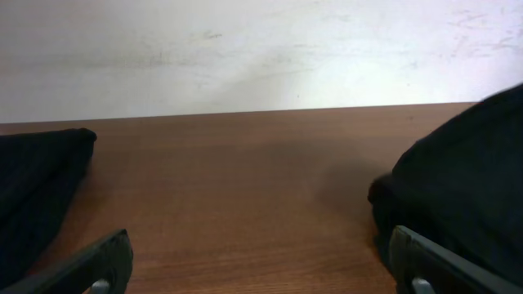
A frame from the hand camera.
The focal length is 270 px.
What is the current distance between the fingertips and the black garment at <44, 158>? (in inches)
14.0 in

